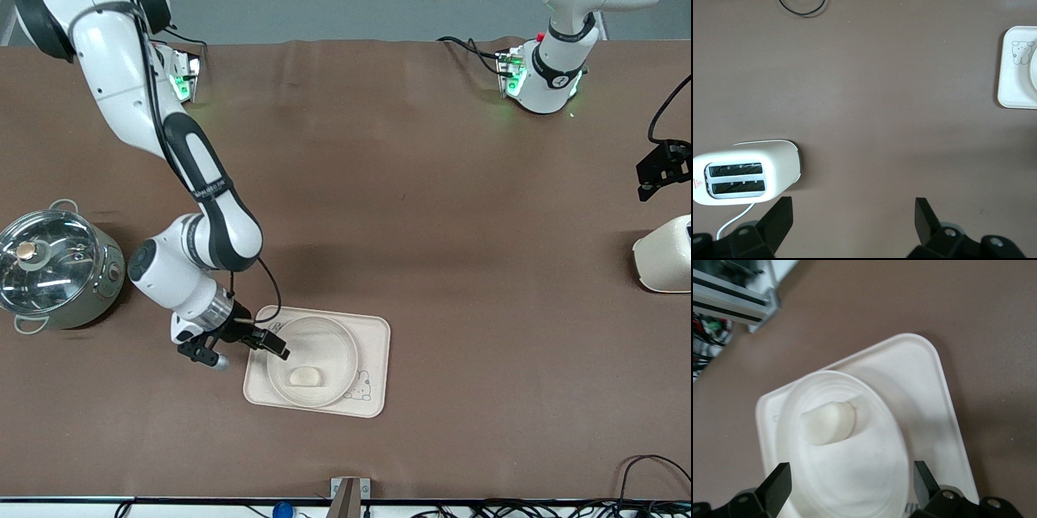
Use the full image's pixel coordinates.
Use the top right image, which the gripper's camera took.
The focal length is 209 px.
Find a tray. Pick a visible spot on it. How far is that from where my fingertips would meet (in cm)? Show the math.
Where the fingertips would meet: pixel (853, 210), depth ≈ 16.4 cm
Tray: pixel (1015, 81), depth ≈ 57.6 cm
Ahead = object depth - fingertip depth = 57.6 - 16.4 = 41.2 cm
Right of the fingertips ≈ 42.7 cm
Down from the fingertips ≈ -20.3 cm
Total distance = √(ahead² + right² + down²) = √(41.2² + 42.7² + (-20.3)²) = 62.7 cm
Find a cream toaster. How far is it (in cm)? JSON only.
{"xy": [747, 173], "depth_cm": 50.7}
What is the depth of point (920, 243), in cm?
63.4
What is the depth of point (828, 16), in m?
0.588
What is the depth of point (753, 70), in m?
0.610
